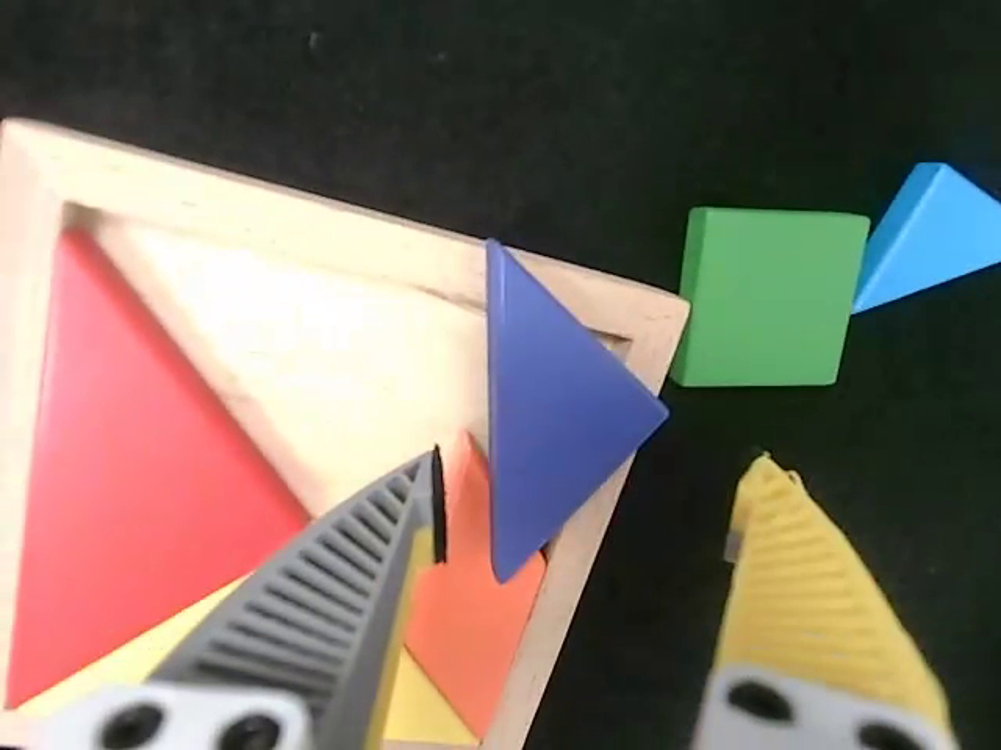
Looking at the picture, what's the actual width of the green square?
3.6 cm.
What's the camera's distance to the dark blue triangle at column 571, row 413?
12.4 cm.
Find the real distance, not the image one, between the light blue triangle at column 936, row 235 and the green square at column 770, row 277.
3.8 cm.
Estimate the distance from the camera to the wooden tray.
12.9 cm.
